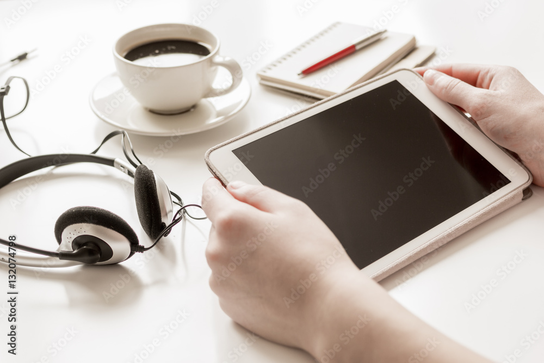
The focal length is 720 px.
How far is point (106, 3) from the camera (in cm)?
85.3
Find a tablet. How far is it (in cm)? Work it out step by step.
Pixel: (382, 170)
Edge pixels: (210, 148), (529, 189)
Apparent span = √((529 - 210)² + (189 - 148)²) = 322 px
True span ≈ 23.8 cm
Depth = focal length × true span / apparent span = 720 × 23.8 / 322 = 53.2 cm
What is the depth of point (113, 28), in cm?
80.8
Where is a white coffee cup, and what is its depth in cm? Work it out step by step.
Pixel: (173, 77)
Edge pixels: (115, 64), (241, 76)
Apparent span = √((241 - 115)² + (76 - 64)²) = 127 px
True span ≈ 10.9 cm
Depth = focal length × true span / apparent span = 720 × 10.9 / 127 = 61.8 cm
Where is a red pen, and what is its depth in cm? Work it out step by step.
Pixel: (345, 52)
Edge pixels: (299, 75), (386, 30)
Apparent span = √((386 - 299)² + (75 - 30)²) = 98 px
True span ≈ 9.6 cm
Depth = focal length × true span / apparent span = 720 × 9.6 / 98 = 70.5 cm
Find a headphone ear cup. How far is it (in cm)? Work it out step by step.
Pixel: (98, 221)
Edge pixels: (59, 216), (136, 237)
Apparent span = √((136 - 59)² + (237 - 216)²) = 80 px
True span ≈ 5.4 cm
Depth = focal length × true span / apparent span = 720 × 5.4 / 80 = 48.6 cm
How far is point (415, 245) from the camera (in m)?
0.50
